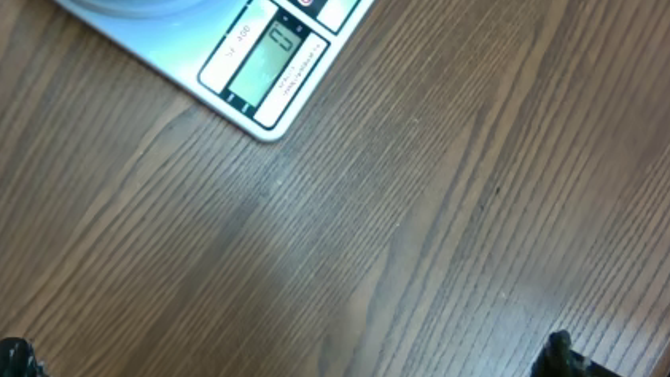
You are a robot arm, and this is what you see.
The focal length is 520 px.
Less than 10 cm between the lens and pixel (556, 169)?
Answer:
no
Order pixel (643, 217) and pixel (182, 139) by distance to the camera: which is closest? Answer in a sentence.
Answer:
Pixel (182, 139) is nearer.
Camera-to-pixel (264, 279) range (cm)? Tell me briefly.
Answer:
Roughly 32.1 cm.
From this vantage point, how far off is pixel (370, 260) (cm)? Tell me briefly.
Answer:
Around 33.4 cm.
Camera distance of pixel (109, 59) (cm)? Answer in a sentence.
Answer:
The depth is 31.1 cm.
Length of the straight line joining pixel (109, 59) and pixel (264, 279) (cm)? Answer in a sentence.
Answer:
They're about 16.8 cm apart.
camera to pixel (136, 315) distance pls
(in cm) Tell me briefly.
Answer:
Looks like 30.5 cm.
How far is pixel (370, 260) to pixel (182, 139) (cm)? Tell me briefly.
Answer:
14.1 cm
